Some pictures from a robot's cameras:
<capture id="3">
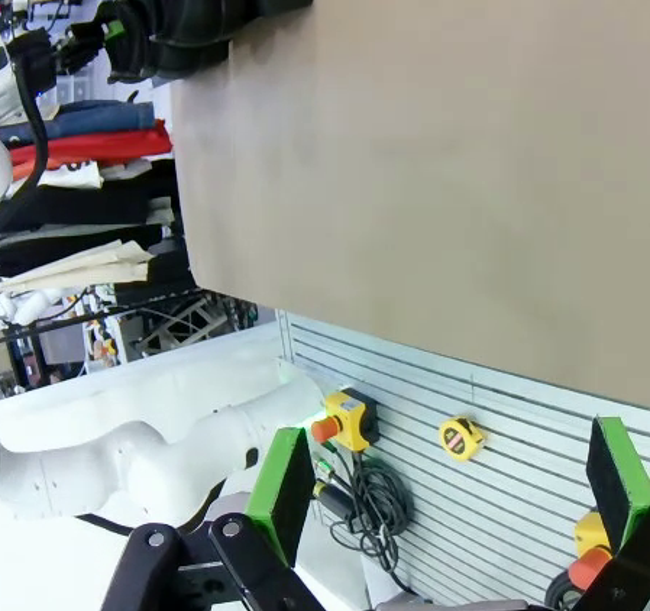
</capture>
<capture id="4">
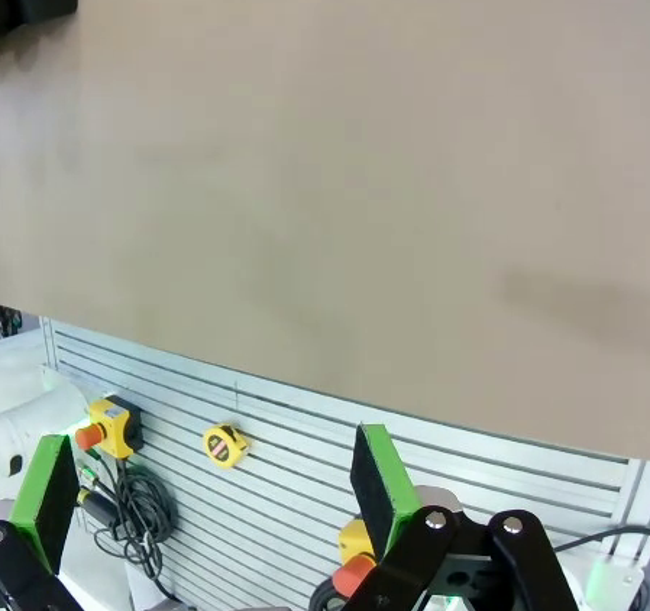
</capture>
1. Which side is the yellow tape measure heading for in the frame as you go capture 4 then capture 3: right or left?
Right.
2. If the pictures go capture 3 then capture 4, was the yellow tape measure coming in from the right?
Yes.
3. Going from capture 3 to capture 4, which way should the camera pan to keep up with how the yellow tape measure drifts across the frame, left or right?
Left.
